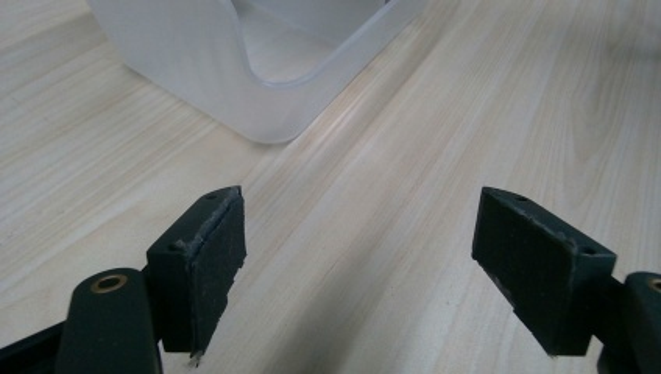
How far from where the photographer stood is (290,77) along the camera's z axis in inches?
8.83

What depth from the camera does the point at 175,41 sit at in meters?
0.156

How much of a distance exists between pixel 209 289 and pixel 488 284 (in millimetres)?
140

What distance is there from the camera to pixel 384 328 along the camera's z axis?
0.481 ft

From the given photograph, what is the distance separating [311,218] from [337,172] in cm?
3.3

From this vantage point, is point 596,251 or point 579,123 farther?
point 579,123

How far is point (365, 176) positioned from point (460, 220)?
56mm

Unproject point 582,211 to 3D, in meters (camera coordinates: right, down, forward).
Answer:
(0.147, 0.014, 0.196)

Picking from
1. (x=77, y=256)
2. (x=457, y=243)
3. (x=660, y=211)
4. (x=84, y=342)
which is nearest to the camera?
(x=84, y=342)

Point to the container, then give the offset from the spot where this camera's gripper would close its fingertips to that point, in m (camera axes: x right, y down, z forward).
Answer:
[236, 80], offset (-0.052, -0.055, 0.037)

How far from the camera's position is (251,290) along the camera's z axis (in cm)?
14.8

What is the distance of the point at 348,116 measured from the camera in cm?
21.3

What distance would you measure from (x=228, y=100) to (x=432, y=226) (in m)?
0.123

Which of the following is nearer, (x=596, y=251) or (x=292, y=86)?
(x=596, y=251)

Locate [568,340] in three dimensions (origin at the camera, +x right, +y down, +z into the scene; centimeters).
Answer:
(4.8, 3.1, 6.8)

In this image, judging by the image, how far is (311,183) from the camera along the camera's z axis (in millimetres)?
182

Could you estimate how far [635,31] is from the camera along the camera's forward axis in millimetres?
323

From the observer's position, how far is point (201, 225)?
0.238 ft
